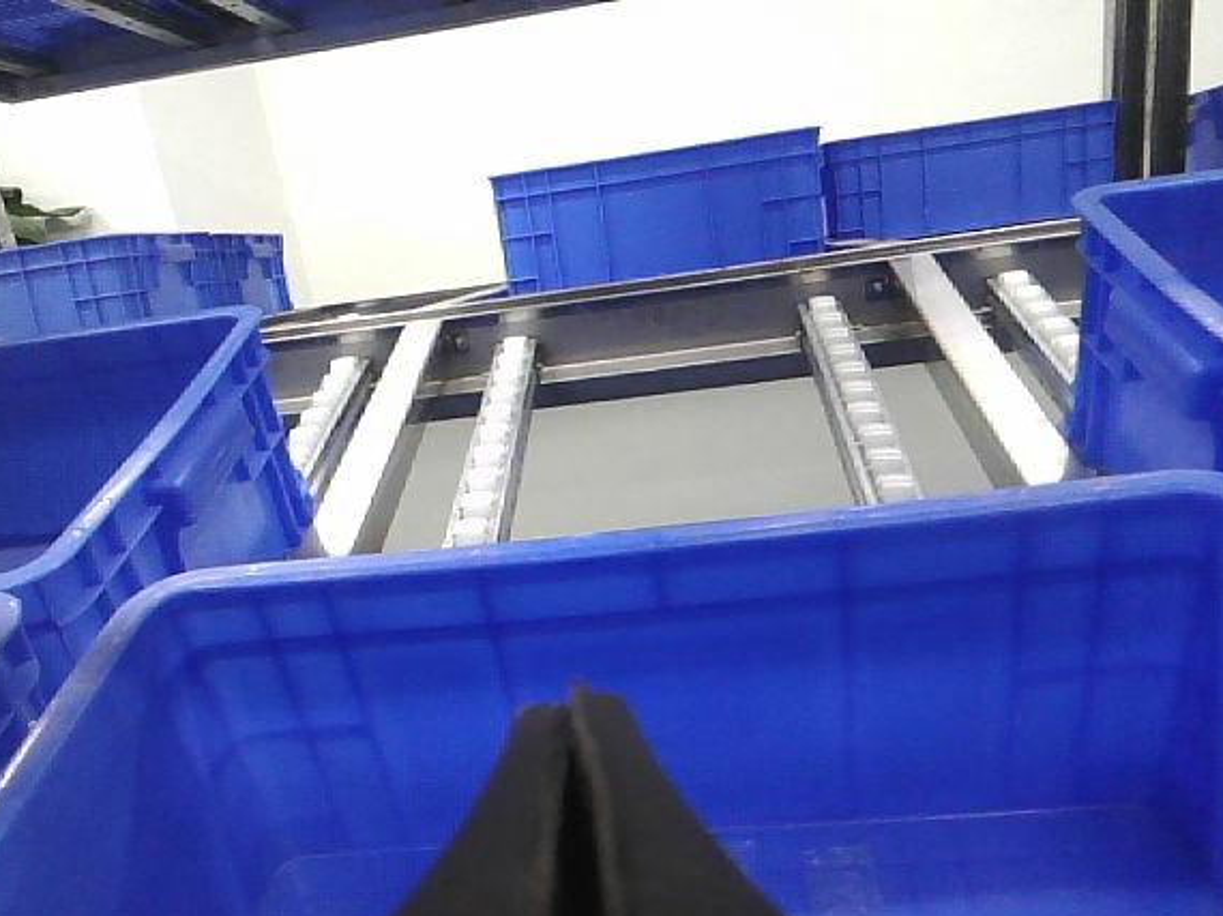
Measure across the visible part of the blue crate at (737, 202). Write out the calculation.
Real size ~ 41.9 cm
Edges: (503, 238), (819, 189)
Apparent size = sqrt((819 - 503)**2 + (238 - 189)**2) = 320 px
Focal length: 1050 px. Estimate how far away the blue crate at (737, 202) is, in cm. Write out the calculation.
Depth = focal length * real size / apparent size = 1050 * 41.9 / 320 = 137.5 cm
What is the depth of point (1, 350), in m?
0.74
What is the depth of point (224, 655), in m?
0.44
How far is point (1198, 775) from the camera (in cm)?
42.1
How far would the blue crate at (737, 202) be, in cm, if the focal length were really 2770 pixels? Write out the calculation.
Depth = focal length * real size / apparent size = 2770 * 41.9 / 320 = 362.7 cm
